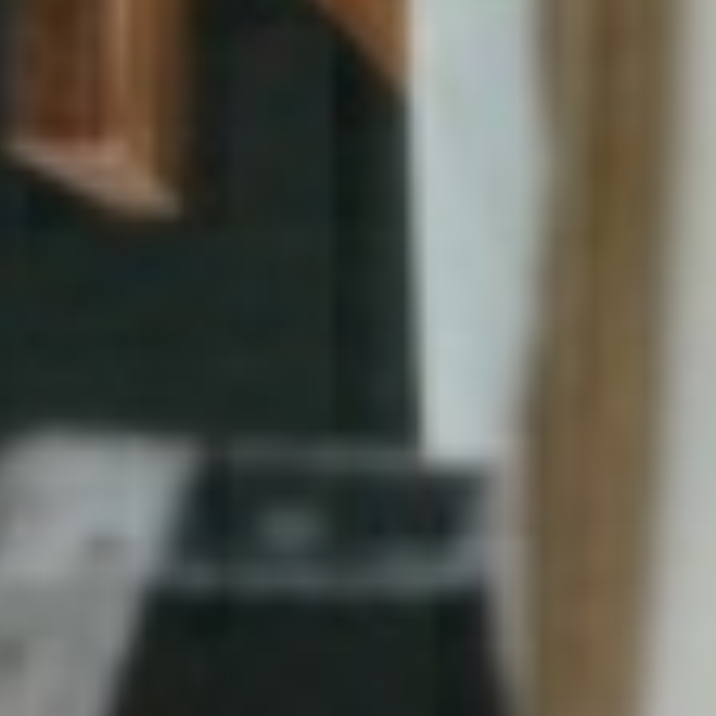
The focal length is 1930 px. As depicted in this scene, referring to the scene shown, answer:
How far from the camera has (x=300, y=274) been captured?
67.8 cm

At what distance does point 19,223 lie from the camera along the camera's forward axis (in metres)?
0.69

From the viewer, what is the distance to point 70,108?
0.23m

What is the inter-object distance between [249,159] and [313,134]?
0.02 m

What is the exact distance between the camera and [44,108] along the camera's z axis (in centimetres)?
22.8

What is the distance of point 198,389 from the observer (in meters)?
0.70

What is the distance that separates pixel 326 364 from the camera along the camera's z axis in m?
0.69

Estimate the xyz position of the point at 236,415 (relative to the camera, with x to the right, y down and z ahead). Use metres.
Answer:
(-0.043, 0.021, 0.698)

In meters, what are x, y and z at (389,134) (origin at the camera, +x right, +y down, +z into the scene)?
(0.011, -0.076, 0.659)

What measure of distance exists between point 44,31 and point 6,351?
493 millimetres

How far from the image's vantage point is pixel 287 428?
2.282 feet

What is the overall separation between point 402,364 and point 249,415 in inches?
2.35

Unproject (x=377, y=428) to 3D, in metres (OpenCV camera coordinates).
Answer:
(0.007, 0.025, 0.690)

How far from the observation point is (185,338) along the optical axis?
2.277 feet

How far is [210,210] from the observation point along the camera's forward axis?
0.68 m
